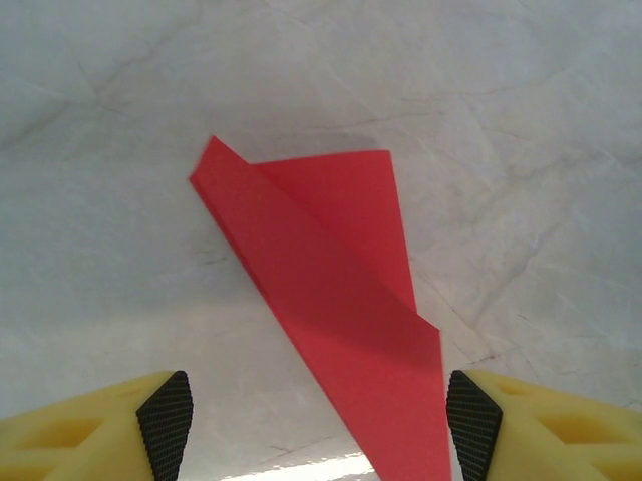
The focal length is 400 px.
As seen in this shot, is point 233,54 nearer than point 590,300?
Yes

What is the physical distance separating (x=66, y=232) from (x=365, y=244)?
4.41 inches

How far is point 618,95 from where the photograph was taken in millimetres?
192

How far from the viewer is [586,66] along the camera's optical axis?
0.188 m

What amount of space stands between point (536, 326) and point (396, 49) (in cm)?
13.9

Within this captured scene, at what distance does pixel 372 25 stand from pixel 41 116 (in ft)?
0.438

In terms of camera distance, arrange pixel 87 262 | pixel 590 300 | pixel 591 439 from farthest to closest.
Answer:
1. pixel 590 300
2. pixel 87 262
3. pixel 591 439

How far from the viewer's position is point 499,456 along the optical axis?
70 millimetres

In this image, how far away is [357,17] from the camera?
16.4cm

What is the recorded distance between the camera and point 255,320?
0.501 feet

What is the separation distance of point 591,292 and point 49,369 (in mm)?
232

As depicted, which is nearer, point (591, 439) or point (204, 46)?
point (591, 439)

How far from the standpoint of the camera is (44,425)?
2.62 inches

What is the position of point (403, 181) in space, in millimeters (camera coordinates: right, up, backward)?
(37, 25, -167)

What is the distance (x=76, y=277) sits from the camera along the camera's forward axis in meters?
0.140

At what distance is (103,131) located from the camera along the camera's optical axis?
143mm

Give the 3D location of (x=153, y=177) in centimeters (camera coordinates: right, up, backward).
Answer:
(-6.0, 2.4, -14.6)
